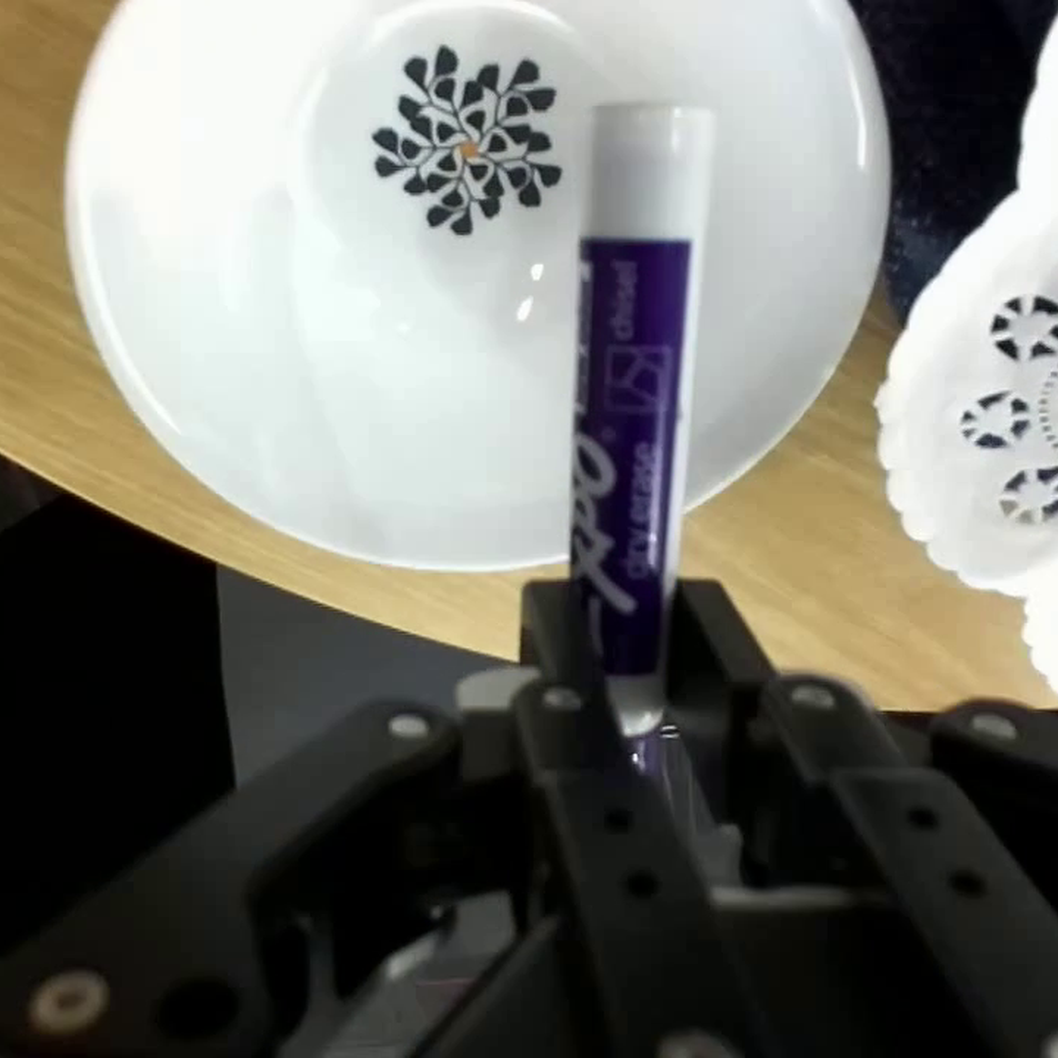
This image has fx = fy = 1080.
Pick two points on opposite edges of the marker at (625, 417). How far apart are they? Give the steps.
Physical span ≈ 1.6 cm
Edge pixels: (575, 413), (688, 423)
Apparent span = √((688 − 575)² + (423 − 413)²) = 113 px
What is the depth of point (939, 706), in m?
0.379
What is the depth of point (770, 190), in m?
0.201
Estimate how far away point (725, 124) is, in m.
0.202
